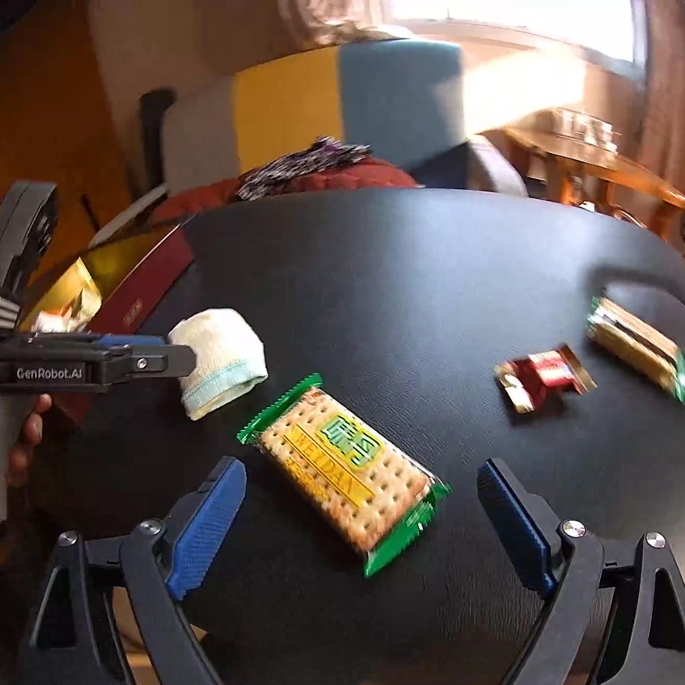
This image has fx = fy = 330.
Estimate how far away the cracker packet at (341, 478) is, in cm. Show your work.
True size ≈ 4.6 cm
Opposite edges: (313, 503), (387, 440)
Size in pixels = √((387 − 313)² + (503 − 440)²) = 97 px
Distance = focal length × true size ÷ size in pixels = 330 × 4.6 ÷ 97 = 15.6 cm
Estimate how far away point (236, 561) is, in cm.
14.4
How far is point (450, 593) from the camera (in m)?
0.13
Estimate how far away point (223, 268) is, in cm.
34.6
